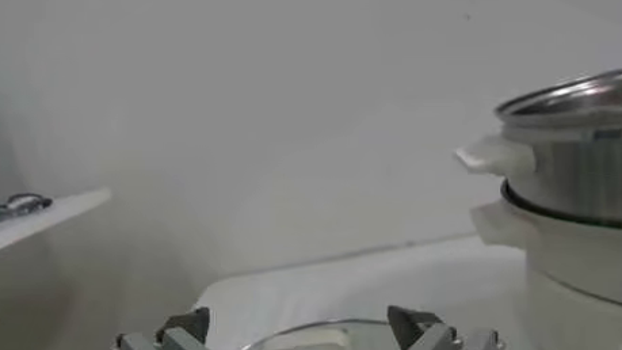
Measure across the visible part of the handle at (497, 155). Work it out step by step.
True span ≈ 6.4 cm
Edge pixels: (454, 155), (533, 155)
Span in pixels = 533 − 454 = 79 px
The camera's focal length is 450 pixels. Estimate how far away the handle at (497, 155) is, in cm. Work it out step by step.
Depth = focal length × true span / span in pixels = 450 × 6.4 / 79 = 36.5 cm
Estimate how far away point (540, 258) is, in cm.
34.7
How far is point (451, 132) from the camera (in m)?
0.68
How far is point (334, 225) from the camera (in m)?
0.74
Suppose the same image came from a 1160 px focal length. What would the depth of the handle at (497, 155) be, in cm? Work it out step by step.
Depth = focal length × true span / span in pixels = 1160 × 6.4 / 79 = 94.0 cm
